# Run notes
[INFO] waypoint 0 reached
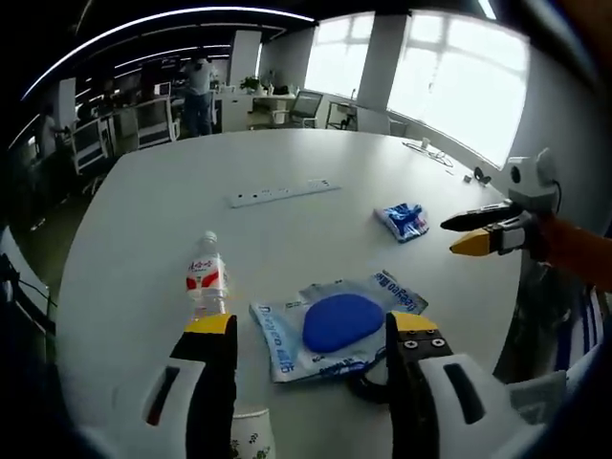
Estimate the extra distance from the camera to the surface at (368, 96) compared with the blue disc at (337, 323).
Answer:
223.9 cm
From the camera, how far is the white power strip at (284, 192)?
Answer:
46.7 cm
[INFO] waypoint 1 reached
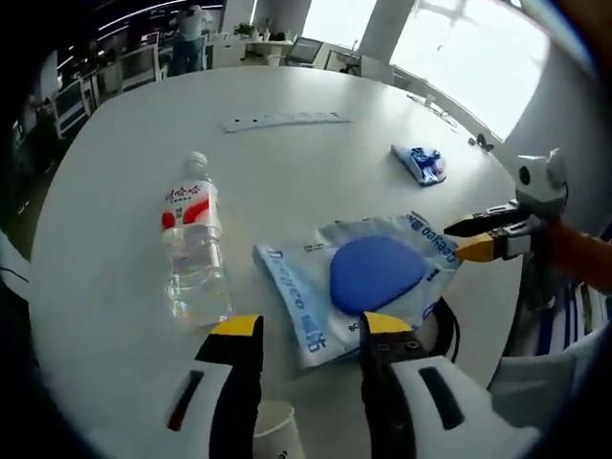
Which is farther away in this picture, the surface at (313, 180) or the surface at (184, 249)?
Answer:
The surface at (313, 180)
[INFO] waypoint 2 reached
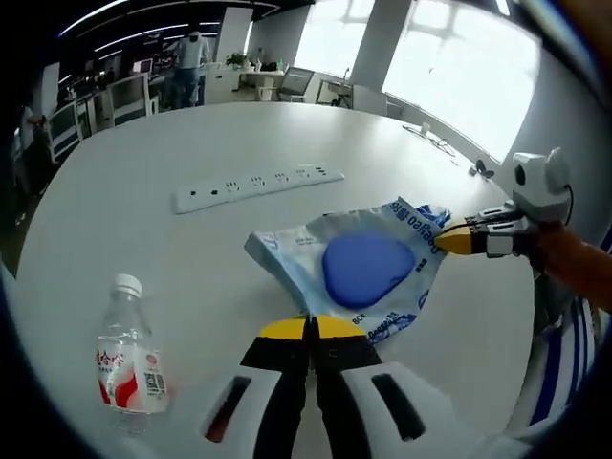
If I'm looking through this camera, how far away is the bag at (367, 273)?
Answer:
15.5 cm
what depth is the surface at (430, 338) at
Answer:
17.8 cm
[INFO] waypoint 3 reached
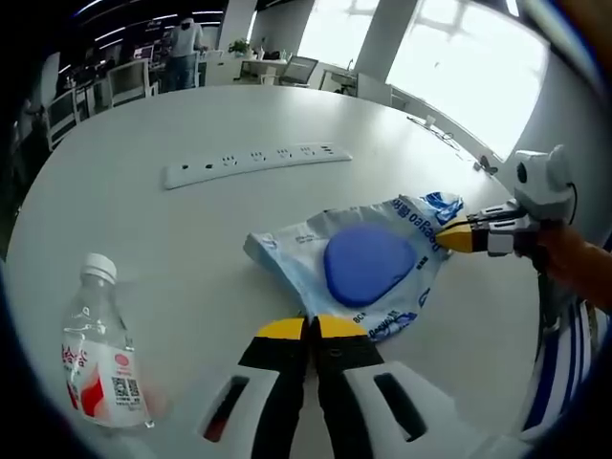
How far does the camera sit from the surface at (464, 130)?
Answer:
146.0 cm
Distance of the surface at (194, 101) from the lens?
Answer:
39.2 cm
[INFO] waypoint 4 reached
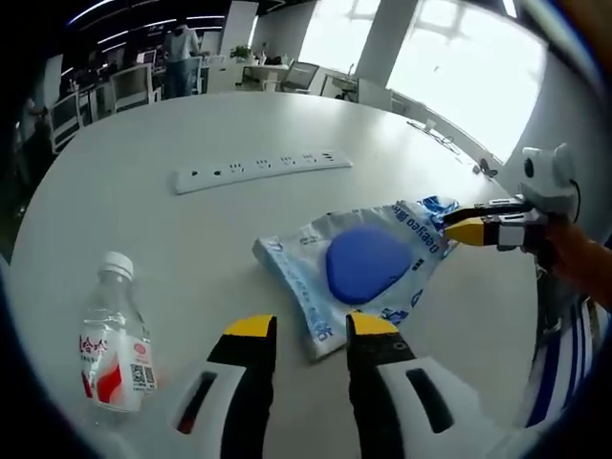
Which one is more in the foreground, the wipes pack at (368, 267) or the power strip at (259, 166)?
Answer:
The wipes pack
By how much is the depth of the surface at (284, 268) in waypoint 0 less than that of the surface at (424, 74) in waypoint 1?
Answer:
130.0 cm
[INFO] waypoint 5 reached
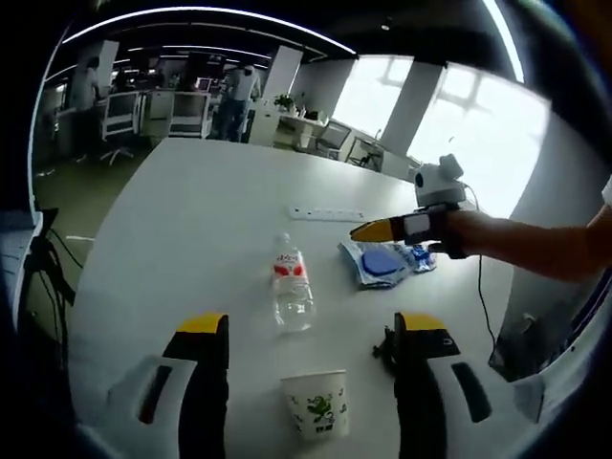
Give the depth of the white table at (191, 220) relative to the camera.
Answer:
35.7 cm
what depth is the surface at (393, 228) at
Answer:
23.3 cm
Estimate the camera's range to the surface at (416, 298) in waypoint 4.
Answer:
17.6 cm
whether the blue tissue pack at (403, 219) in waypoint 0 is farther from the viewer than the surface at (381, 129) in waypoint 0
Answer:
Nope
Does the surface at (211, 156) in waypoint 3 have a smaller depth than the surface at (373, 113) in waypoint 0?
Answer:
Yep
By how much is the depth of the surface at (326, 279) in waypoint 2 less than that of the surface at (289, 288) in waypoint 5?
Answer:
11.8 cm
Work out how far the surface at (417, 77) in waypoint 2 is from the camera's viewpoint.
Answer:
165.3 cm
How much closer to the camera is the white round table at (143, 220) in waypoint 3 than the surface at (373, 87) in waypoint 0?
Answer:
218.0 cm
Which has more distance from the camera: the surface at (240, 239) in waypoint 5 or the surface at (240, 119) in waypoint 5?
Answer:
The surface at (240, 119) in waypoint 5
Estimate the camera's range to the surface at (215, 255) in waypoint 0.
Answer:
24.0 cm
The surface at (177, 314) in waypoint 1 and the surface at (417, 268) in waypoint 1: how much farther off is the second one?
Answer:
5.6 cm
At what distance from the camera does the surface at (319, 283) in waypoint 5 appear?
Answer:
34.8 cm
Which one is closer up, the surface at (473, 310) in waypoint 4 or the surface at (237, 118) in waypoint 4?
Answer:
The surface at (473, 310) in waypoint 4
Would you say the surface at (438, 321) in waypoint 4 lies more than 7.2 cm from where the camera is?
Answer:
Yep
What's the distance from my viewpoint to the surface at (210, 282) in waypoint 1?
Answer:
13.0 cm
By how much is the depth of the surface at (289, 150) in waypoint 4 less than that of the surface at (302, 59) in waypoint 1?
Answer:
146.2 cm
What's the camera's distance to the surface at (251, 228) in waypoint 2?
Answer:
23.5 cm
